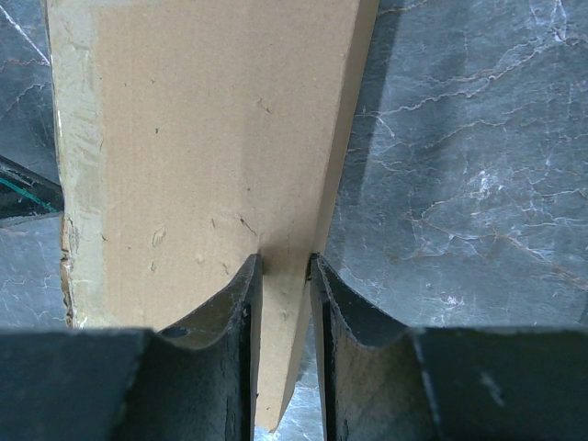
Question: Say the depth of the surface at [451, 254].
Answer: 6.0 inches

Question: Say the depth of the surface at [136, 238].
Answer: 6.6 inches

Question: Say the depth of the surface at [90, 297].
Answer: 7.6 inches

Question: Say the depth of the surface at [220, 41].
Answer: 5.0 inches

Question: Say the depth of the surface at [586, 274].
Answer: 5.4 inches

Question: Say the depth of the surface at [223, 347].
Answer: 2.4 inches

